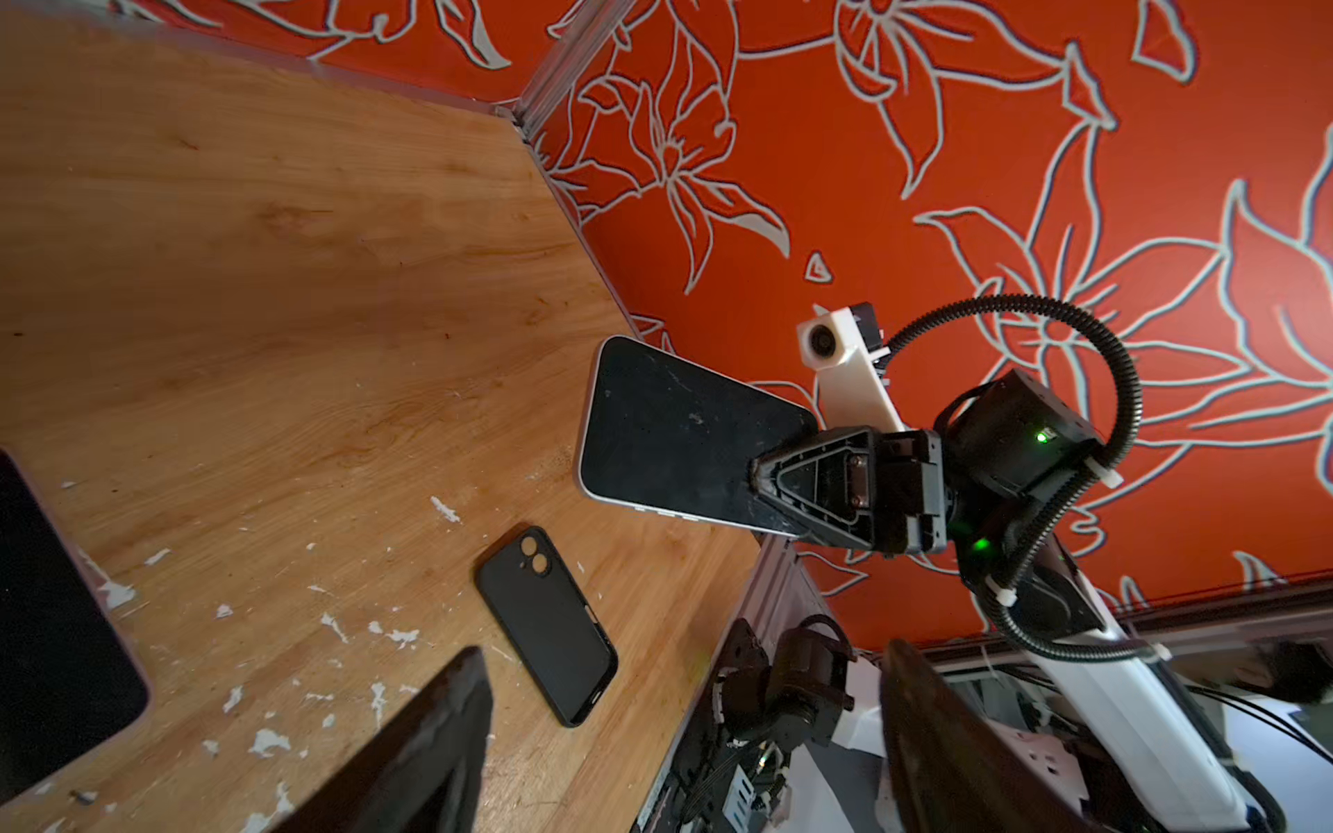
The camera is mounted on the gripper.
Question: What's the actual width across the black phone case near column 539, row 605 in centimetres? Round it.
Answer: 8 centimeters

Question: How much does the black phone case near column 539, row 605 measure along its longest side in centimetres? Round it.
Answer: My estimate is 15 centimeters.

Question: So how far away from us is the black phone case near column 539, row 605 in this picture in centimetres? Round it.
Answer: I'd say 41 centimeters.

